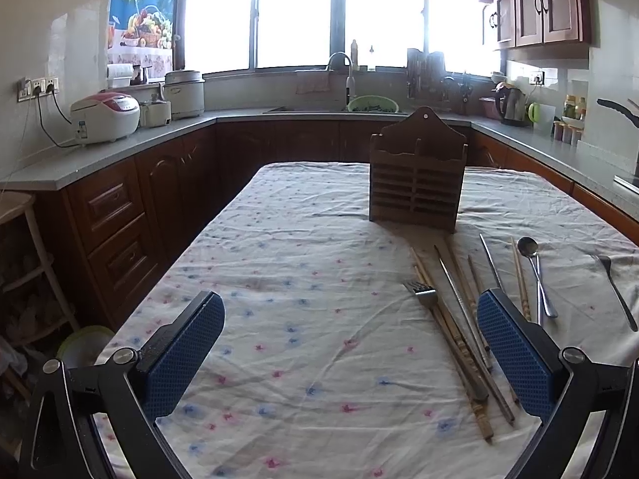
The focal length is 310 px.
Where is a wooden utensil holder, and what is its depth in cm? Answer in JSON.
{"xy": [417, 156], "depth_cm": 44.2}
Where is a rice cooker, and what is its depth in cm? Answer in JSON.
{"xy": [105, 115], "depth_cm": 92.1}
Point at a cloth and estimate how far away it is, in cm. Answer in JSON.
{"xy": [326, 405], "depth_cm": 19.5}
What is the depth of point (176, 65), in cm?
208.0
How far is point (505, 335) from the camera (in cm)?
8.3
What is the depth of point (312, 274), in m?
0.359
